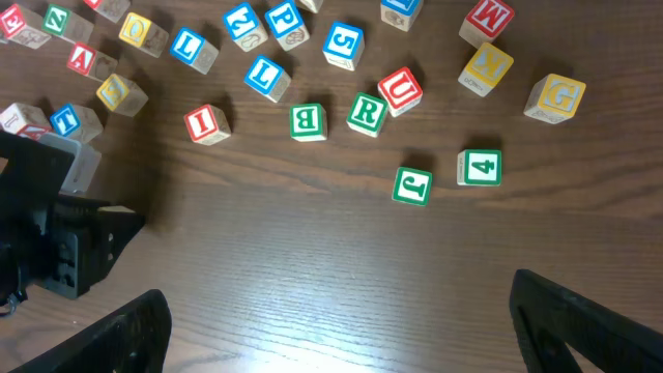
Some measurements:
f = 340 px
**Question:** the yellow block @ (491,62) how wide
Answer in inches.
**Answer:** 1in

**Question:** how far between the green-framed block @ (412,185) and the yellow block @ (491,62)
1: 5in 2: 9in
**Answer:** 1: 5in

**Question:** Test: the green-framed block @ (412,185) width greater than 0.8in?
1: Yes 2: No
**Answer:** 1: Yes

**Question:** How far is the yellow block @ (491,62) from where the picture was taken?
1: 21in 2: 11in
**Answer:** 2: 11in

